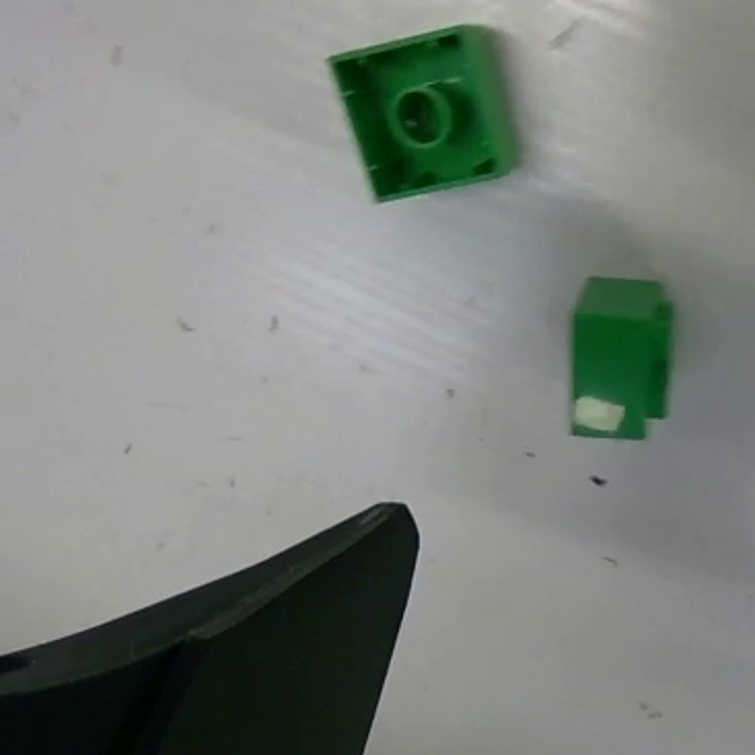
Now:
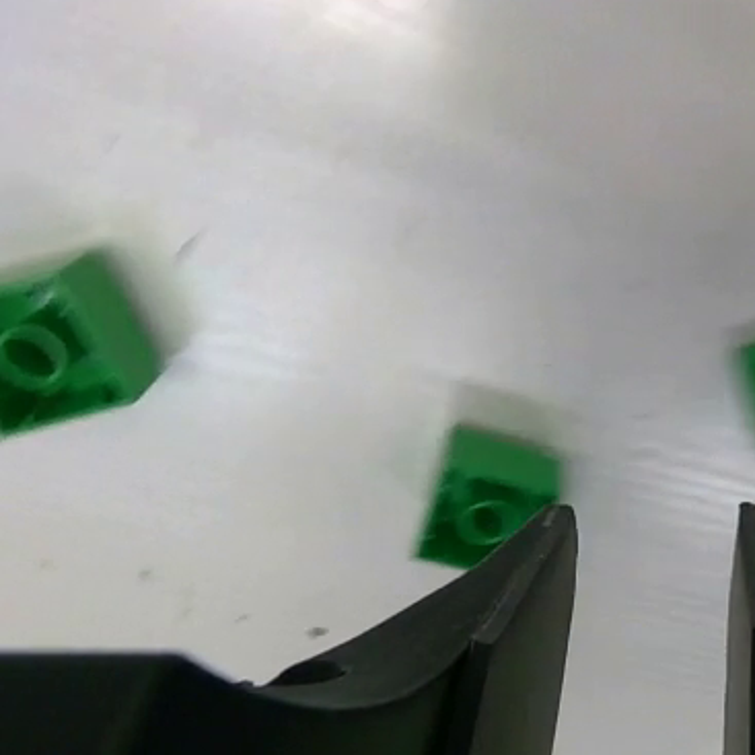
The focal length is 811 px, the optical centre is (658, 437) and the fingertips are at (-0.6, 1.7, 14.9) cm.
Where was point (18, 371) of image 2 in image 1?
[404, 134]
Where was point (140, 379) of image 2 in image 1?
[507, 157]
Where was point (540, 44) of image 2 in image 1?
out of view
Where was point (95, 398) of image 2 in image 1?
[466, 169]
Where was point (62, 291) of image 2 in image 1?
[459, 52]
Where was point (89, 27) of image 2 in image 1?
out of view
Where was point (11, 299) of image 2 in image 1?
[410, 49]
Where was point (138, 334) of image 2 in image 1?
[506, 119]
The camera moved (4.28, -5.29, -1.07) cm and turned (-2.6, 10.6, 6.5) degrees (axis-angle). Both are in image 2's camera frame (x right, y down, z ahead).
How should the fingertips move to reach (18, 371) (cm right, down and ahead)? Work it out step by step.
Same point in image 1: (404, 134)
Lens distortion: small
Corrected for the turn = (404, 134) rotated by (2.6, -10.6, -6.5) degrees = (181, 106)
Parallax in y = 106 - 371 = -265 px
Pixels from centre = 106 - 437 = -331 px
Depth = (focal length * move down - pixels from centre * move ahead) / parallax = (811 * (-5.29) - (-331) * (-1.07)) / (-265) = (-4290.19 - 354.17) / (-265) = -4644.36 / (-265) = 17.5 cm
Right of the camera ~ -14.0 cm
Down from the camera ~ -1.5 cm
From the fingertips = (right, down, depth) - fingertips = (-14.0, -1.5, 17.5) - (-0.6, 1.7, 14.9) = (-13.4, -3.2, 2.6) cm
If I closed now, would that point be between the fingertips? no
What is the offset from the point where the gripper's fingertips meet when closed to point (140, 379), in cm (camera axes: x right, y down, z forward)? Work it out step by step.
Same point in image 1: (507, 157)
Lens distortion: small
Corrected for the turn = (507, 157) rotated by (2.6, -10.6, -6.5) degrees = (304, 127)
Parallax in y = 127 - 379 = -252 px
Pixels from centre = 127 - 437 = -310 px
Depth = (focal length * move down - pixels from centre * move ahead) / parallax = (811 * (-5.29) - (-310) * (-1.07)) / (-252) = (-4290.19 - 331.7) / (-252) = -4621.89 / (-252) = 18.3 cm
Right of the camera = (x - centre x) * depth / focal length = (140 - 658) * 18.3 / 811 = -11.7 cm
Down from the camera = (y - centre y) * depth / focal length = (379 - 437) * 18.3 / 811 = -1.3 cm
From the fingertips = (right, down, depth) - fingertips = (-11.7, -1.3, 18.3) - (-0.6, 1.7, 14.9) = (-11.1, -3.0, 3.4) cm
If I closed now, would that point be between the fingertips? no
